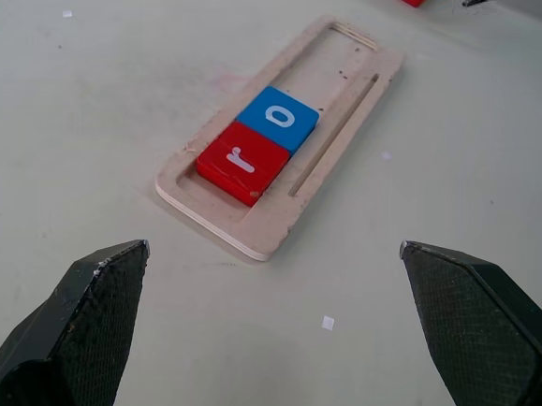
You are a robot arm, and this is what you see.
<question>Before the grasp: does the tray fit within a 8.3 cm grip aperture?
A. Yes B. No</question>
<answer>A. Yes</answer>
